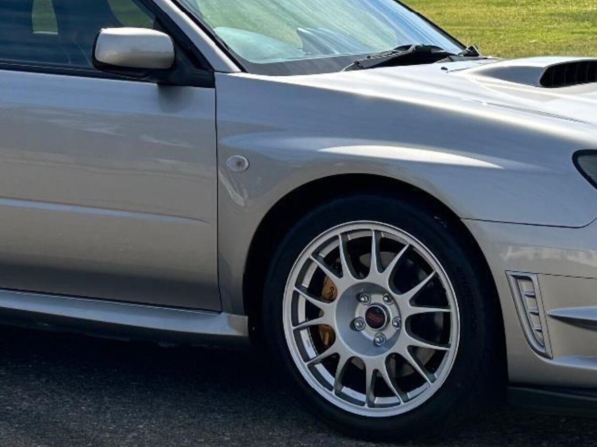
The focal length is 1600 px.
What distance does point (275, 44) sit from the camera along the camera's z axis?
17.4ft

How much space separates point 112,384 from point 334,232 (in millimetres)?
1197

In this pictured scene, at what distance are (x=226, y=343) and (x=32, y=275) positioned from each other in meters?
0.76

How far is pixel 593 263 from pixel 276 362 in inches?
42.0

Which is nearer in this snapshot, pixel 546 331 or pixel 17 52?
pixel 546 331

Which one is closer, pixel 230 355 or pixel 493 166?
pixel 493 166

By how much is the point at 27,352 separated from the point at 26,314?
69 centimetres

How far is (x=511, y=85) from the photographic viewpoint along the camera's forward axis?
16.8ft

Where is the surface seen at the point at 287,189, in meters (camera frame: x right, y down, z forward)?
(-0.04, -0.10, 4.91)

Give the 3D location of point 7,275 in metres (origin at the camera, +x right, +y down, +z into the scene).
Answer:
(-0.99, 0.18, 5.43)

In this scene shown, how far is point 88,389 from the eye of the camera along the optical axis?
18.1 ft

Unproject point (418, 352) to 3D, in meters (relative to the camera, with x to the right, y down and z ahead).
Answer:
(0.36, 0.38, 4.82)

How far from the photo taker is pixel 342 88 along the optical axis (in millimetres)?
4966

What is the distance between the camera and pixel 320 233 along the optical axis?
4862mm

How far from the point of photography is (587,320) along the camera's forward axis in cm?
455

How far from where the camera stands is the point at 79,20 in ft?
17.7

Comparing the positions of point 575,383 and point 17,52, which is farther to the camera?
point 17,52

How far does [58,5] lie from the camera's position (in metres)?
5.43

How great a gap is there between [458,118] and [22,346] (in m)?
2.19

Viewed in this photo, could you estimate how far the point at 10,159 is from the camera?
17.4 ft

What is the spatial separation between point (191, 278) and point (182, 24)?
2.71ft
